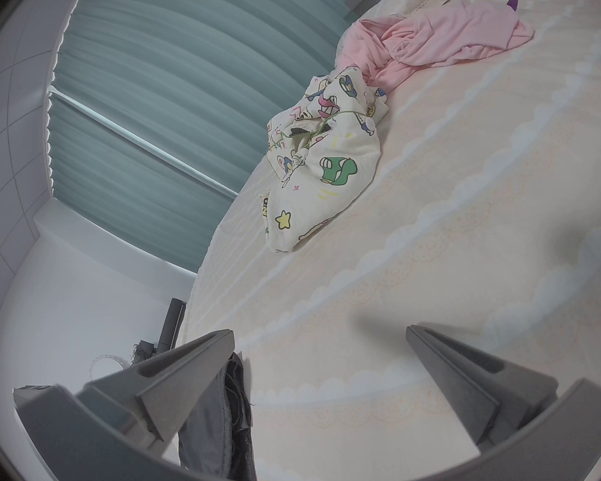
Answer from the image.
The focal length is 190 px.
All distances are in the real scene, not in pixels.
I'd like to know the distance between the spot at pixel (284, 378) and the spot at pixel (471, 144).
251 mm

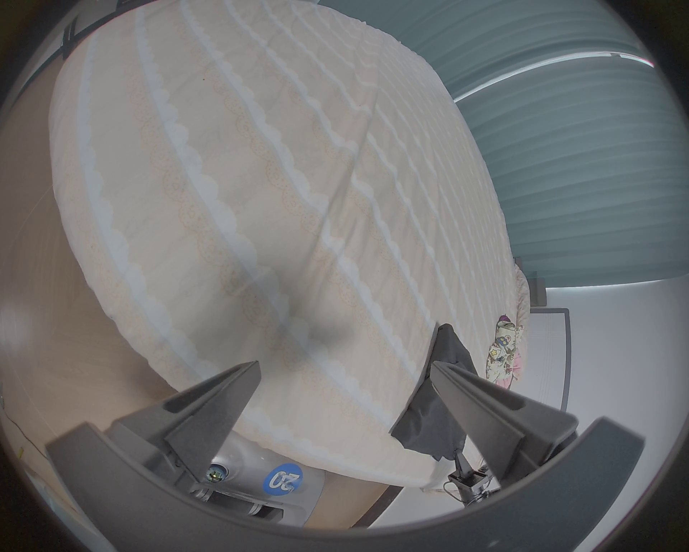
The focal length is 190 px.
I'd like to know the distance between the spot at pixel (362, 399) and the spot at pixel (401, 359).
74 mm

